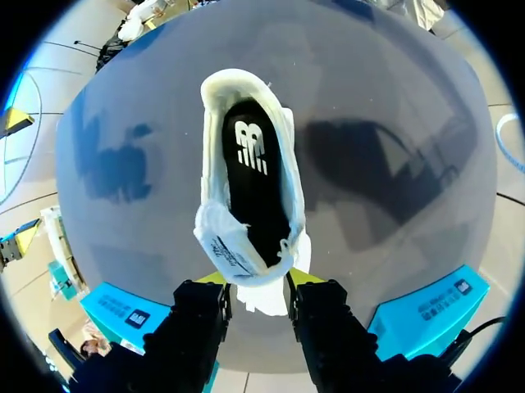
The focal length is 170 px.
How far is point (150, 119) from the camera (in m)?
0.223
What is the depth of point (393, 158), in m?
0.192
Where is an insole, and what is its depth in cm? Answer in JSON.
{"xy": [250, 143], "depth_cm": 17.6}
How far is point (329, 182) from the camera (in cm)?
21.3
